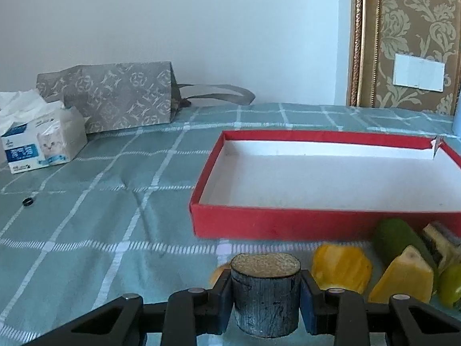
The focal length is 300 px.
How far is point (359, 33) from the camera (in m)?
0.63
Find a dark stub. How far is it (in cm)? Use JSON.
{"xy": [266, 295], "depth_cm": 12.6}
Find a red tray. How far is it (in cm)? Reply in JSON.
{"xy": [349, 219], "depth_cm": 23.3}
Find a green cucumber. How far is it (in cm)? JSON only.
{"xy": [398, 237], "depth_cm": 21.2}
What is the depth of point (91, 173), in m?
0.36
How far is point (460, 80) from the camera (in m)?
0.71
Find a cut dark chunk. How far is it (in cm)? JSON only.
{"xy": [442, 245], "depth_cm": 20.3}
